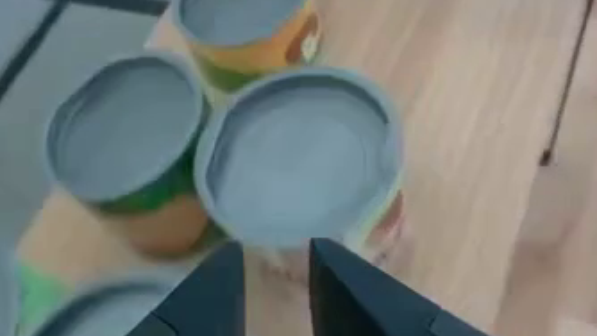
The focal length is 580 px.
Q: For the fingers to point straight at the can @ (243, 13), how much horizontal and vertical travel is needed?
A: Left 0 mm, up 31 mm.
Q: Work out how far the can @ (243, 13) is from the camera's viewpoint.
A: About 254 mm.
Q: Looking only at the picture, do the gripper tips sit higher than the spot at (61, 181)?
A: No.
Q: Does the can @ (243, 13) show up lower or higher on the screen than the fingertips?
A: Higher.
